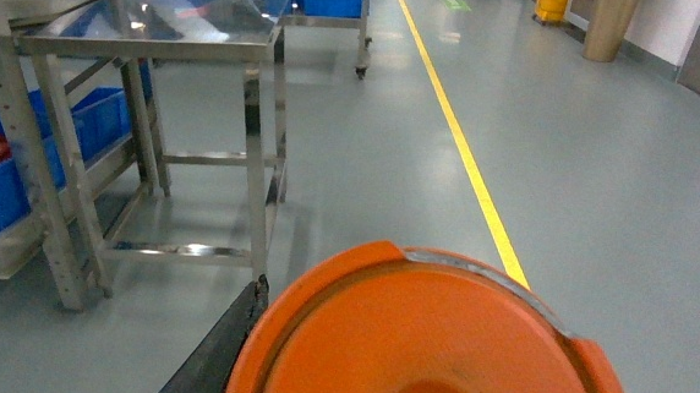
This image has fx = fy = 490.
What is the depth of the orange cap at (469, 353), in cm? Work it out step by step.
True span: about 5.1 cm
Endpoints: (240, 353), (603, 353)
Span in pixels = 603 - 240 = 363 px
Distance = focal length * true span / span in pixels = 490 * 5.1 / 363 = 6.9 cm
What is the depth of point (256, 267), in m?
1.397
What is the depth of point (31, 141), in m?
1.141
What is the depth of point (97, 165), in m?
1.614
